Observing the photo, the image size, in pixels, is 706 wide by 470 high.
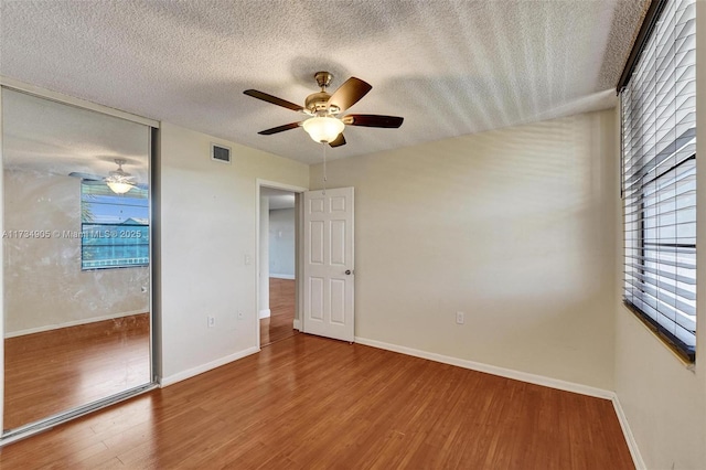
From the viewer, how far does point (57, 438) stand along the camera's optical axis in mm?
2111

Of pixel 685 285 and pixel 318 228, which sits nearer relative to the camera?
pixel 685 285

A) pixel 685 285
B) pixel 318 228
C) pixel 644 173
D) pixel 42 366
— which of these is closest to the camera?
pixel 685 285

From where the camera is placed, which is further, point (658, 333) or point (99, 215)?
point (99, 215)

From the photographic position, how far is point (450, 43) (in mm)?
1749

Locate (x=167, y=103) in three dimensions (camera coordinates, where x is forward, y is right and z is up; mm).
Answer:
(2529, -1513, 1073)

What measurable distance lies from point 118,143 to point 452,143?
320 centimetres

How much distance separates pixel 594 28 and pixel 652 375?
1.85 meters

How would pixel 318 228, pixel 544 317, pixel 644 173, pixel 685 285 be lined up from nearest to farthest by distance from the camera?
pixel 685 285, pixel 644 173, pixel 544 317, pixel 318 228

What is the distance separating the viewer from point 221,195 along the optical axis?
11.2ft

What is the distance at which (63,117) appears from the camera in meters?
2.39

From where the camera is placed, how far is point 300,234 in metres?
4.63

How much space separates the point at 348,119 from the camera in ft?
6.85

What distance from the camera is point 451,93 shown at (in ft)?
7.72

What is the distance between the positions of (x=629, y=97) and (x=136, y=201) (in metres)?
3.93

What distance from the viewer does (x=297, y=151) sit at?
3.88 metres

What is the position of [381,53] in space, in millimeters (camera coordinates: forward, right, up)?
(1848, 167, 1079)

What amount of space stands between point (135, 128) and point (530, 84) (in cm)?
328

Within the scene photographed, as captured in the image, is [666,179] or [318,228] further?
[318,228]

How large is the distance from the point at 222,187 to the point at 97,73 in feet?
4.87

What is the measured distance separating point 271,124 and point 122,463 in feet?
9.00

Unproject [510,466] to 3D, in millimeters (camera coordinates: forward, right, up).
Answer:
(1878, 950, -1396)

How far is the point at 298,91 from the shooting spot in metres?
2.29
